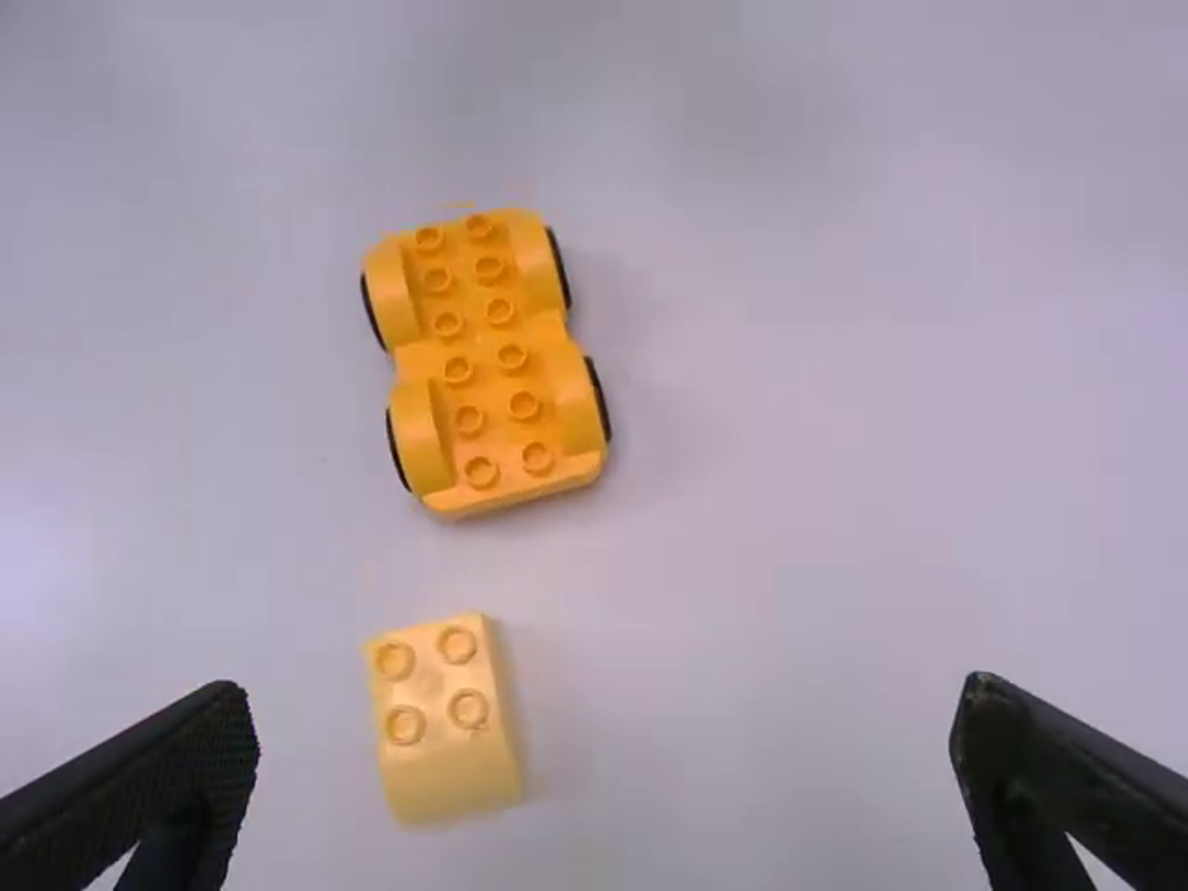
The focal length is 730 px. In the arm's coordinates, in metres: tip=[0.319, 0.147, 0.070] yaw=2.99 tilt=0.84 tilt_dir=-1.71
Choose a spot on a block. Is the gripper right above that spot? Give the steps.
Block: pixel (439, 676)
Going straight down, the gripper lands at: (607, 737)
Error right in the picture ≈ -0.042 m
Error up in the picture ≈ 0.014 m
Picture right, in the arm's axes = (cos(yaw), sin(yaw)) = (cos(2.99), sin(2.99)) = (-0.989, 0.151)
Picture up, in the arm's axes = (-sin(yaw), cos(yaw)) = (-0.151, -0.989)
Move = error right * picture right + error up * picture up = -0.042 * (-0.989, 0.151) + 0.014 * (-0.151, -0.989) = (0.039, -0.020) m
Goal = tip + move = (0.319, 0.147) + (0.039, -0.020) = (0.358, 0.127) m
Length of the move = sqrt(0.039^2 + (-0.020)^2) = 0.044 m
Lined up (within 0.02 m)? 0.044 >= 0.02, so no
